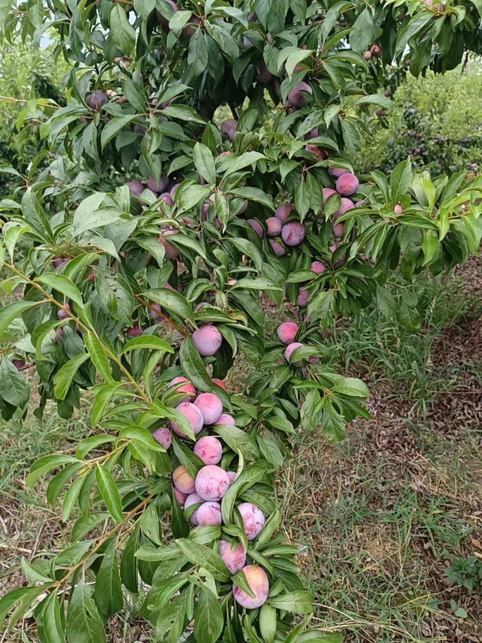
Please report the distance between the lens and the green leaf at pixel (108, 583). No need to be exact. 989mm.
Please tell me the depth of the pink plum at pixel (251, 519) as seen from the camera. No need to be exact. 987mm.
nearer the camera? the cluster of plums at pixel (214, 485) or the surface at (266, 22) The cluster of plums at pixel (214, 485).
